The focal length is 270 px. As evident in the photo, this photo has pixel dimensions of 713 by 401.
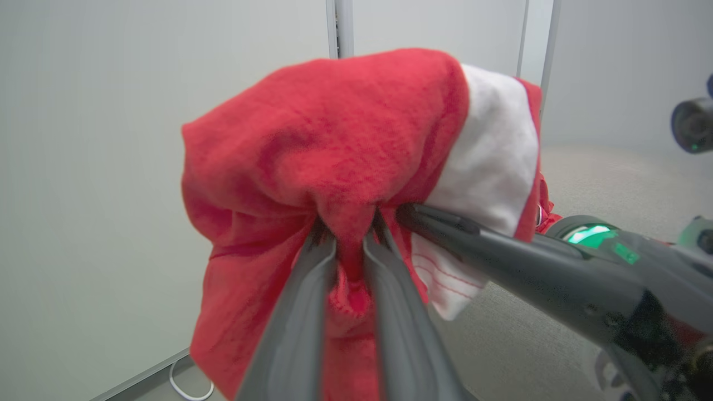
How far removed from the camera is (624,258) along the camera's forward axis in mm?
91

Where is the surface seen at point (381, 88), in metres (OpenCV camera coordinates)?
(0.008, -0.032, 0.083)

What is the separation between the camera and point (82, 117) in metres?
0.420

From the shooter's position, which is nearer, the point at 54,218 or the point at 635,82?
the point at 54,218

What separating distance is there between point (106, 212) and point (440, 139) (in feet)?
2.017

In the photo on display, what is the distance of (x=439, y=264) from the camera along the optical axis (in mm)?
101

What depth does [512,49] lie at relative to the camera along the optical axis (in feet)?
3.995

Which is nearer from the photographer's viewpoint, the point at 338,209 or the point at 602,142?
the point at 338,209

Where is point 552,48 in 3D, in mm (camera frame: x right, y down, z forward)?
(844, -616, 1135)

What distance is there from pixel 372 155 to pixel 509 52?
1.455m

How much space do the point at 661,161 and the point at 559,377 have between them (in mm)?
910

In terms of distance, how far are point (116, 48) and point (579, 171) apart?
42.30 inches

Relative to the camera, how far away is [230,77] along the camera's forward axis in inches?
21.52

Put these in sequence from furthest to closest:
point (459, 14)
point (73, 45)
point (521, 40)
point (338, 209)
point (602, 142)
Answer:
point (521, 40) → point (602, 142) → point (459, 14) → point (73, 45) → point (338, 209)

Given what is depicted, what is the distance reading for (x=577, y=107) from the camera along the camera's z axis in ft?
3.665

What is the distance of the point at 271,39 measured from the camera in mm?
577

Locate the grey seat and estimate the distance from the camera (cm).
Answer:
(601, 178), 68.8 cm

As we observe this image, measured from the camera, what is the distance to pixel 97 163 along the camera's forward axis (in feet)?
1.471

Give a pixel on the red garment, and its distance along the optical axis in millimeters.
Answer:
(334, 138), 82 millimeters
